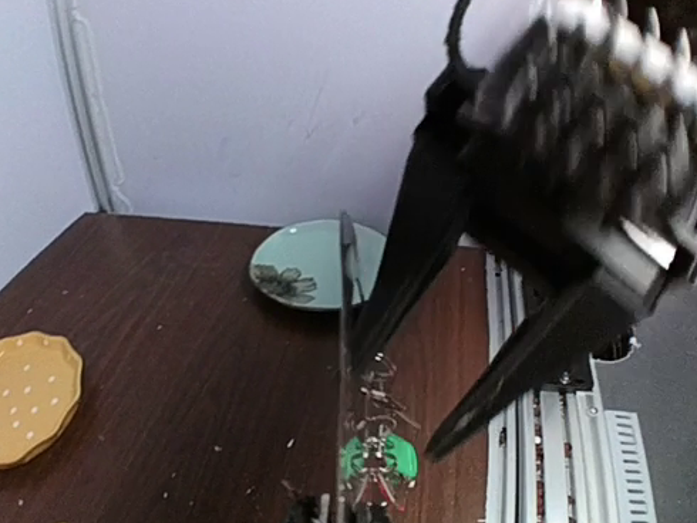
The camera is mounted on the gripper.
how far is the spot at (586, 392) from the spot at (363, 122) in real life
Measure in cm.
46.2

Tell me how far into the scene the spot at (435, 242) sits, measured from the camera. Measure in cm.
13.7

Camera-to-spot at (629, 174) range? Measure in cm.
11.7

